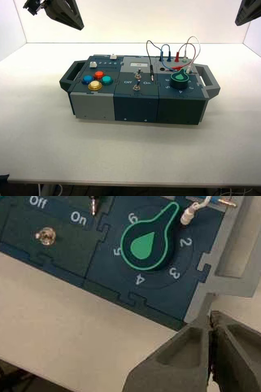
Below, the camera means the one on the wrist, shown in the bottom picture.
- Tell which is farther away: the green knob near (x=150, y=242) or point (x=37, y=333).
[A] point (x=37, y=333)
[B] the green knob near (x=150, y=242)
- [A] point (x=37, y=333)
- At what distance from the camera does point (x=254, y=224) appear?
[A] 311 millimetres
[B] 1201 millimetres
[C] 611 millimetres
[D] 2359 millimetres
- [A] 311 millimetres
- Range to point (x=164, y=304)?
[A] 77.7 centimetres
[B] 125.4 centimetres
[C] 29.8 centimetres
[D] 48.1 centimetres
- [C] 29.8 centimetres
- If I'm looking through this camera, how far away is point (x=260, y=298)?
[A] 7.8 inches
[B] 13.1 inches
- [B] 13.1 inches
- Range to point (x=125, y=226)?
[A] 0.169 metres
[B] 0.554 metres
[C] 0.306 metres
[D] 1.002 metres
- [C] 0.306 metres
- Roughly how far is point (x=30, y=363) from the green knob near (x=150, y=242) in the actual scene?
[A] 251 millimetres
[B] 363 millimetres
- [A] 251 millimetres
